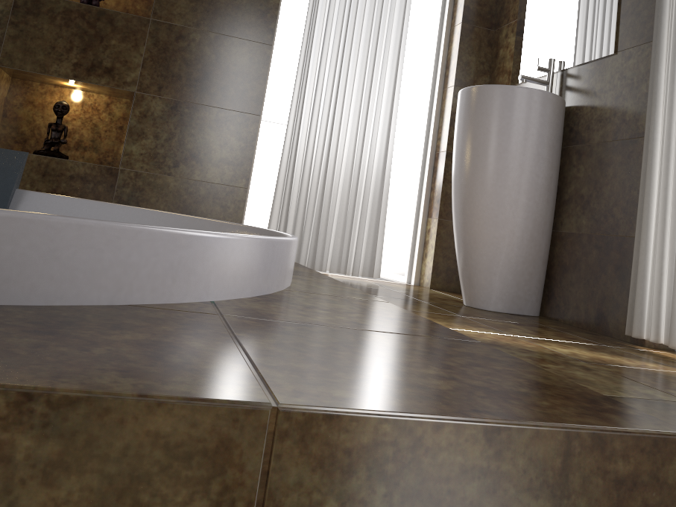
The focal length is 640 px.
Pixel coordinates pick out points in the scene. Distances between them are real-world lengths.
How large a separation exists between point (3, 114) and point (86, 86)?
0.44 meters

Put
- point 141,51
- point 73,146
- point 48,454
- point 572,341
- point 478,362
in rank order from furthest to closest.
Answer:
point 73,146 → point 141,51 → point 572,341 → point 478,362 → point 48,454

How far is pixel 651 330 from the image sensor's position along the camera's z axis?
2.12m

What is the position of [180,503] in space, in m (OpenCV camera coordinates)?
(-0.09, 0.15, 0.43)

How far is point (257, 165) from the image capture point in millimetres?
5550

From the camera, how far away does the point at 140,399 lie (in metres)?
0.42

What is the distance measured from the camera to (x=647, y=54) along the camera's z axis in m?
2.26

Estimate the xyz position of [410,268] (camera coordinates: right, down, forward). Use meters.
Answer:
(0.39, 0.07, 3.56)

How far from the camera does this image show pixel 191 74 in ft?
9.71

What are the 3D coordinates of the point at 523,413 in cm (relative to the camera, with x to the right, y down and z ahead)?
(14, 12, 52)

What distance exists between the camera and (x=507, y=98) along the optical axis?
2519 mm

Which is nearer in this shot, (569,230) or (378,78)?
(569,230)

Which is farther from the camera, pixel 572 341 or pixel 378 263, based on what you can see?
pixel 378 263

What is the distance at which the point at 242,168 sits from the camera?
3067 millimetres

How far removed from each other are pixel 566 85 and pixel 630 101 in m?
0.43

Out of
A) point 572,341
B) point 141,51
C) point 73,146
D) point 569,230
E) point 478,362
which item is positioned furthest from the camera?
point 73,146

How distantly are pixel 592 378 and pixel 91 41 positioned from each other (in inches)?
97.4

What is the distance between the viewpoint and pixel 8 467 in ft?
1.31

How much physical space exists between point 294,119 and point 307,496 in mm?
2737

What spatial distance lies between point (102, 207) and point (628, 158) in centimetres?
184

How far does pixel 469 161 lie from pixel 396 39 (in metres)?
0.95

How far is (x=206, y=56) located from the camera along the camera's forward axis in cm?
297

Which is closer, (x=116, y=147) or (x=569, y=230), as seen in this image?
(x=569, y=230)
